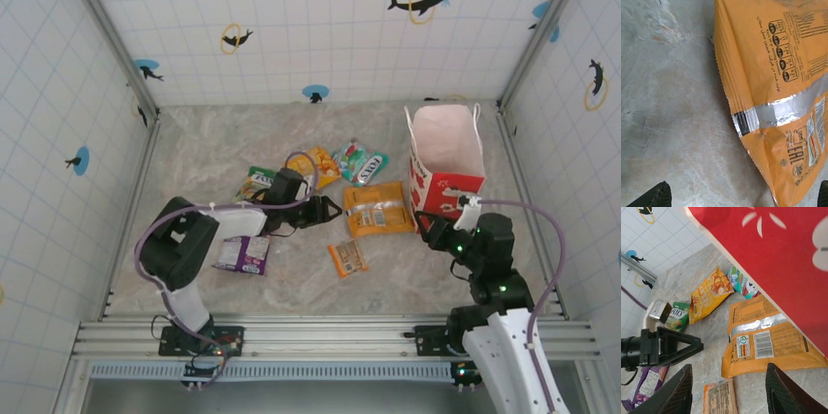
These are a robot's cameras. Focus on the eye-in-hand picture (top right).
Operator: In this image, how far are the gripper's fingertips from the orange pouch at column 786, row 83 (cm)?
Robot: 7.6 centimeters.
